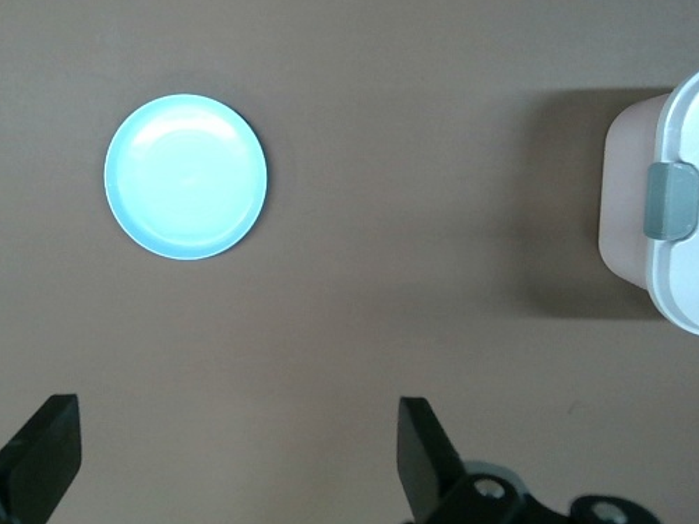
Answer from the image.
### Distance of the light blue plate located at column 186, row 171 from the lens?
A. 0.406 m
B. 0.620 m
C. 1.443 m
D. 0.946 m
B

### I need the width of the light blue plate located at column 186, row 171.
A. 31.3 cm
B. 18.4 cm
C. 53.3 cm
B

